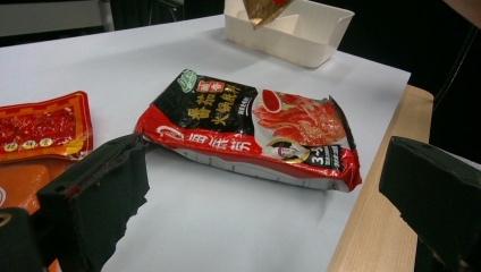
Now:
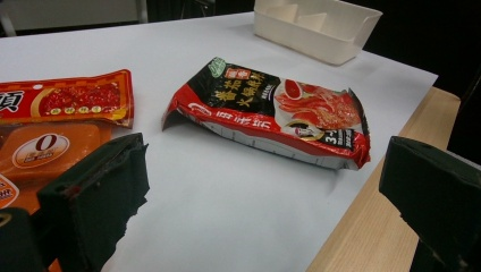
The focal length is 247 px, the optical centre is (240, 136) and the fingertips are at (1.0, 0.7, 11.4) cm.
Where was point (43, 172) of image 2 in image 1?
out of view
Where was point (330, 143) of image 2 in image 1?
[317, 164]
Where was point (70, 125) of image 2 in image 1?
[9, 168]
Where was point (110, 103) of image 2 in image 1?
[63, 133]
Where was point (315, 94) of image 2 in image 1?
[296, 105]
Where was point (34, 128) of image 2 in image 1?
out of view
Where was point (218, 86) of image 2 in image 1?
[190, 103]
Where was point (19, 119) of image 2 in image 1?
out of view
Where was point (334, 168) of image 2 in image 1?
[322, 188]
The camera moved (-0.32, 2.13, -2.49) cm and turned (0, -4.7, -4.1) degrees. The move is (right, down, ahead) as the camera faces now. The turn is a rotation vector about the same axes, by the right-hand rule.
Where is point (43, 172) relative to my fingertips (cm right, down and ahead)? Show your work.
Same point in image 1: out of view, so can't triangulate
Depth ≈ 16.7 cm
Right of the camera ≈ -13.5 cm
Down from the camera ≈ 2.5 cm
Offset = (right, down, depth) - fingertips = (-13.5, 2.5, 16.7) - (1.0, 0.7, 11.4) = (-14.5, 1.8, 5.3) cm
If I closed now, would that point be between the fingertips? no
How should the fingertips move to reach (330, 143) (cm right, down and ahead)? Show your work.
Same point in image 1: (317, 164)
Lens distortion: small
With the camera's turn undone = (317, 164) rotated by (0, 4.7, 4.1) degrees = (338, 171)
Shift in y = 171 - 143 = 28 px
Pixels from centre = 171 - 136 = 35 px
Depth = (focal length × move down - pixels from centre × move ahead) / shift = (247 × 2.13 - 35 × (-2.49)) / 28 = (526.11 - (-87.15)) / 28 = 613.26 / 28 = 21.9 cm
Right of the camera = (x - centre x) × depth / focal length = (330 - 240) × 21.9 / 247 = 8.0 cm
Down from the camera = (y - centre y) × depth / focal length = (143 - 136) × 21.9 / 247 = 0.6 cm
Offset = (right, down, depth) - fingertips = (8.0, 0.6, 21.9) - (1.0, 0.7, 11.4) = (7.0, -0.1, 10.5) cm
If I closed now, would that point be between the fingertips? no
